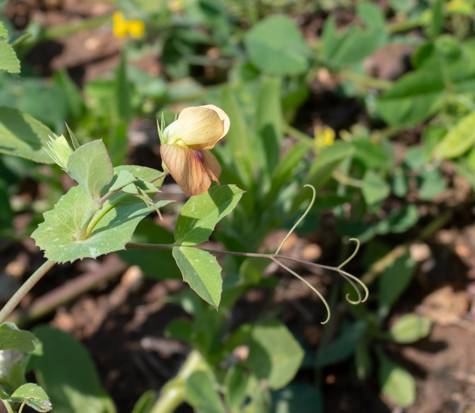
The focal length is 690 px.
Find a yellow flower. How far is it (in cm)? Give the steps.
Location: (194, 147)
Edges: (185, 192), (202, 106)
Apparent size = sqrt((202 - 185)^2 + (192 - 106)^2) = 88 px
Actual size: about 2.1 cm
Distance = focal length * actual size / apparent size = 690 * 2.1 / 88 = 16.5 cm
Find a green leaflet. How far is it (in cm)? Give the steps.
Location: (103, 228)
Edges: (40, 246), (171, 201)
Apparent size = sqrt((171 - 40)^2 + (246 - 201)^2) = 139 px
Actual size: about 3.5 cm
Distance = focal length * actual size / apparent size = 690 * 3.5 / 139 = 17.4 cm
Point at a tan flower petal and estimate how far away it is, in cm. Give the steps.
Location: (190, 167)
Edges: (160, 148), (217, 181)
Apparent size = sqrt((217 - 160)^2 + (181 - 148)^2) = 66 px
Actual size: about 1.6 cm
Distance = focal length * actual size / apparent size = 690 * 1.6 / 66 = 16.7 cm
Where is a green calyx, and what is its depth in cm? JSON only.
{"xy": [59, 150], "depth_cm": 16.6}
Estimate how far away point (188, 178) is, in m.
0.164
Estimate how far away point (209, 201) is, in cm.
18.2
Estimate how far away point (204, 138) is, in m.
0.166
